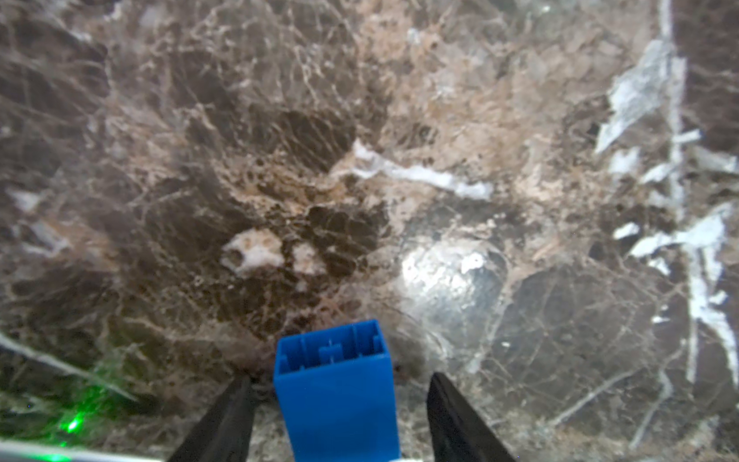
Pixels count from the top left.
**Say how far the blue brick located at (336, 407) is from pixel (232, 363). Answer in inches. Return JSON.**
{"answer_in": 1.4}

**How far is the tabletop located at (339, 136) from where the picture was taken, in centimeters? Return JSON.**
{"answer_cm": 7.6}

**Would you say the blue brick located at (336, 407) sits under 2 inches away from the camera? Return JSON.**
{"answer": false}

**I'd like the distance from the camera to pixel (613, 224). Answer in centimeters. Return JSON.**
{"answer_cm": 10.2}

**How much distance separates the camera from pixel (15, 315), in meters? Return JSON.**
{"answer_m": 0.074}

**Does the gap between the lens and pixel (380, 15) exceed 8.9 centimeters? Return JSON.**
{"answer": false}

